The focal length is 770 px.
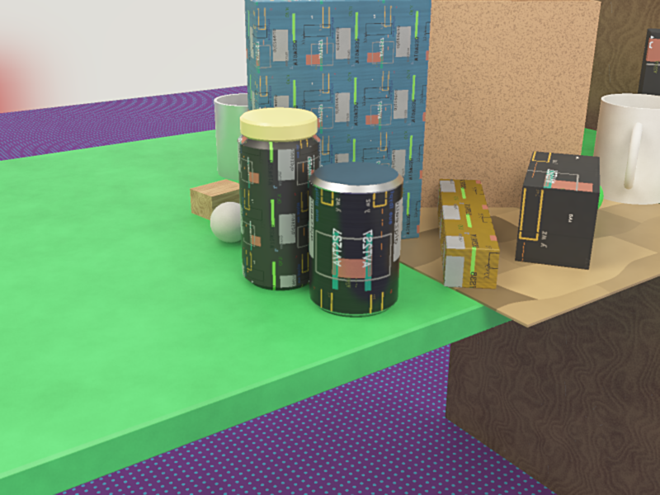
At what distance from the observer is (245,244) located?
2.160ft

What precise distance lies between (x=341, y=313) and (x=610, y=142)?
0.436 metres

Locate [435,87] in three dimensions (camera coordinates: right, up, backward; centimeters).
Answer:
(11.0, 16.8, -81.2)

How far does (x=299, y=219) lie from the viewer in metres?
0.638

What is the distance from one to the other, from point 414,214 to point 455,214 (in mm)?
48

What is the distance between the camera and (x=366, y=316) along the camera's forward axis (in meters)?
0.618

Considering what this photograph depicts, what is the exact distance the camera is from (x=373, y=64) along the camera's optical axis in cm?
69.7

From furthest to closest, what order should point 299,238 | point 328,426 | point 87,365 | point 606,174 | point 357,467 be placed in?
point 328,426 → point 357,467 → point 606,174 → point 299,238 → point 87,365

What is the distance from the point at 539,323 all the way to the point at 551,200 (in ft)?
2.806

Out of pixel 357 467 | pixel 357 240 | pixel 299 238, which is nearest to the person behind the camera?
pixel 357 240

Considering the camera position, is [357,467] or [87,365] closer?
[87,365]

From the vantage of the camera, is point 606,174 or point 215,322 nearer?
point 215,322

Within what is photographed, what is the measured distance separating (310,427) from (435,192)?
1037 millimetres

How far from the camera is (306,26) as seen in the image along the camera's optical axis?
668 millimetres

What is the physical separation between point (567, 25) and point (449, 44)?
0.122 meters

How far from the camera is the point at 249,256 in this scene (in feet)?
2.156

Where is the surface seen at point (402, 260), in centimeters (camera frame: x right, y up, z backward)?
(6.7, -1.2, -72.2)

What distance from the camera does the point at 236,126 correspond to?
934 millimetres

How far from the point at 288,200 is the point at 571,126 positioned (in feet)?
1.211

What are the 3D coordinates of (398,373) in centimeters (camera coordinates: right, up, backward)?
(17.7, -32.3, -198.6)

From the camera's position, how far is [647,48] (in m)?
0.916

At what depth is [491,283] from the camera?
2.171 feet

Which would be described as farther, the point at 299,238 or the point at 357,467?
the point at 357,467
